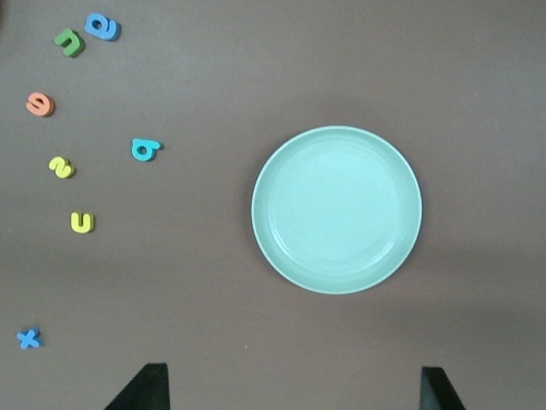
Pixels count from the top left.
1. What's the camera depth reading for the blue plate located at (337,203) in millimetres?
approx. 519 mm
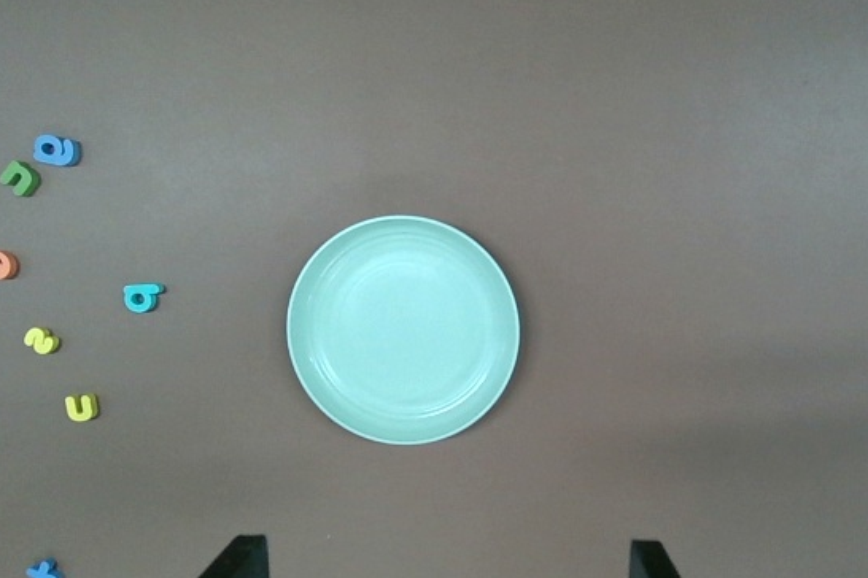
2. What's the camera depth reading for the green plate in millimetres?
approx. 542 mm
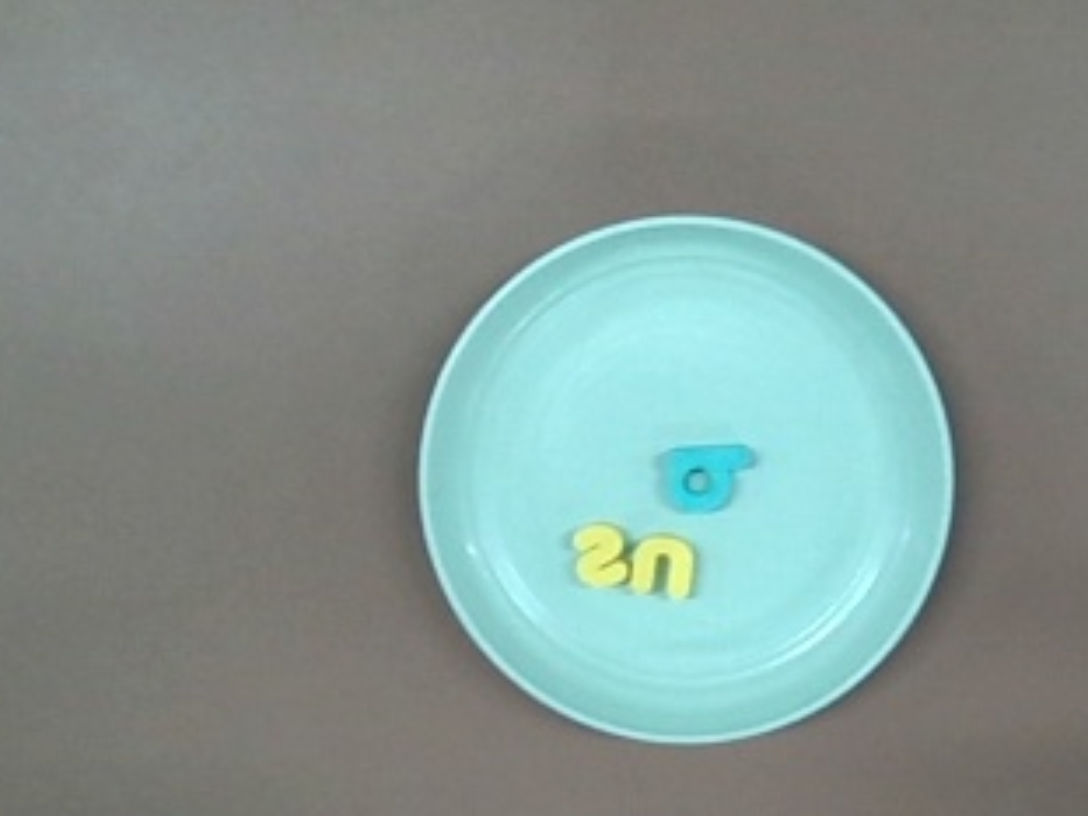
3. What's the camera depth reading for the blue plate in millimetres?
approx. 513 mm
